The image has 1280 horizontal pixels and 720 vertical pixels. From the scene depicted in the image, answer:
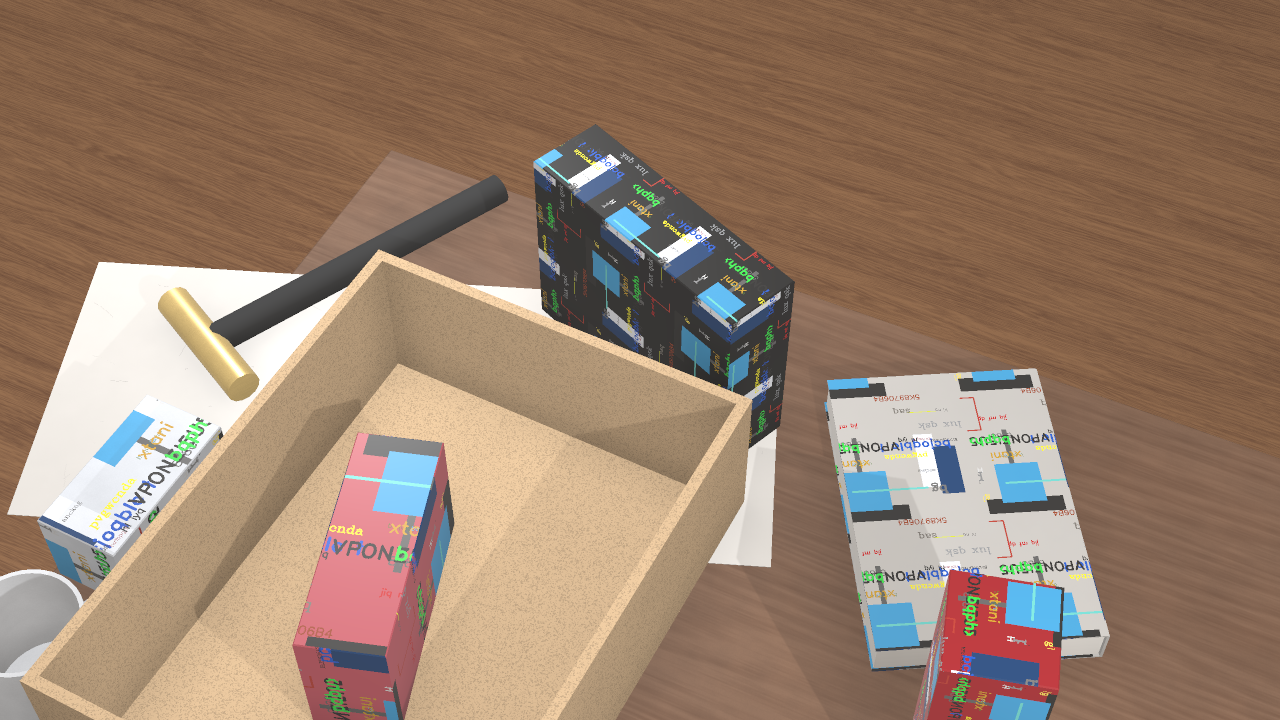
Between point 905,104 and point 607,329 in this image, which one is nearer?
point 607,329

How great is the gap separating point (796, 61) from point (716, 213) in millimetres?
323

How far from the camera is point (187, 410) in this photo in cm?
138.5

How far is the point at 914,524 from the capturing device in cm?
128.8

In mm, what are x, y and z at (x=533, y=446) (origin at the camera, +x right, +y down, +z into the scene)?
(-79, 64, 1361)

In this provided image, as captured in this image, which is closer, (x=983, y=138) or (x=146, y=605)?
(x=146, y=605)

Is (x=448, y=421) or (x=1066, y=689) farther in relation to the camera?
(x=448, y=421)

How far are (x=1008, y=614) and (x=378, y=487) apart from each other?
429 mm

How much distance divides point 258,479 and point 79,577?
0.145 metres

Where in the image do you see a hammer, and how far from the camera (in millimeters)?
(310,288), 1433 millimeters

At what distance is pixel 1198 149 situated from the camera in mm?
2482

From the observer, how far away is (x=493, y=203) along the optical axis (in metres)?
1.504

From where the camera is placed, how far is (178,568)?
121.3 centimetres

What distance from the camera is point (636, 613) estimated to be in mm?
1166

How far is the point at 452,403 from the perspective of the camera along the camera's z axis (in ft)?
4.548

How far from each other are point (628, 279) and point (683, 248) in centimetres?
5.7

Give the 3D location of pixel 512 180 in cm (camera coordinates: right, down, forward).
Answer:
(-17.0, -24.0, 244.0)

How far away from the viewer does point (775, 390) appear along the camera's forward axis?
1.333 metres
